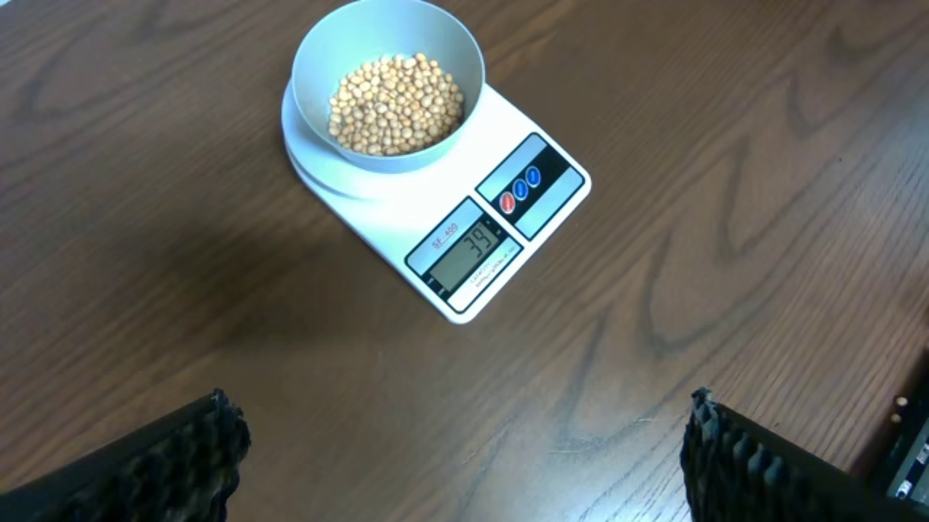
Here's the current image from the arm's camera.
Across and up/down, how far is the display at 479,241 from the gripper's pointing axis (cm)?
0.9cm right, 6.3cm down
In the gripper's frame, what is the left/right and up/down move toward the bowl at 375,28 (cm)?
6.3cm left, 7.4cm up
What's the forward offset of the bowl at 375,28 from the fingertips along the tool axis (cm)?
28.9cm
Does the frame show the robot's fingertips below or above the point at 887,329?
below
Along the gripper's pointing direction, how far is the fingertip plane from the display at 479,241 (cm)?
23.6cm
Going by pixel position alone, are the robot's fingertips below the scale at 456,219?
yes
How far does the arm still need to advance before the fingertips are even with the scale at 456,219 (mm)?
243mm
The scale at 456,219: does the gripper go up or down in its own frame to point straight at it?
down
